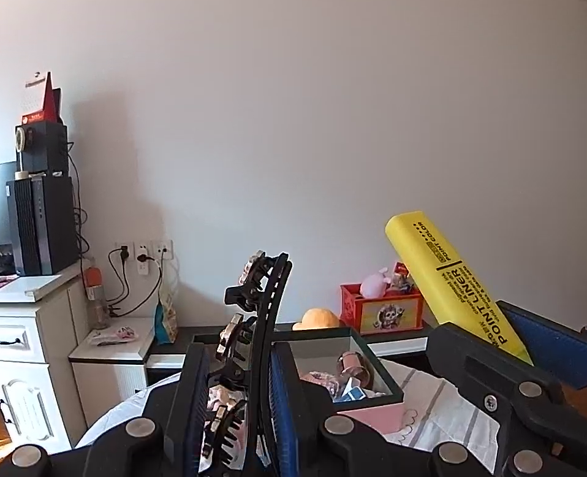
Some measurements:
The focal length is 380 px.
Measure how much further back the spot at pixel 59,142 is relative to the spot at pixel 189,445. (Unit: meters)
1.20 meters.
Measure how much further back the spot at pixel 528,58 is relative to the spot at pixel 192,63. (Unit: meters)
0.26 meters.
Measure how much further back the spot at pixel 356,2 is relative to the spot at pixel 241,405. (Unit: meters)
1.46 meters.
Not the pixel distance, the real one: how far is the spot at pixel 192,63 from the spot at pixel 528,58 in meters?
1.90 meters.
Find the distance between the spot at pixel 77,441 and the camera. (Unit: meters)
1.11 meters.
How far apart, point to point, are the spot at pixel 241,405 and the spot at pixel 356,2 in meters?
1.91 meters.
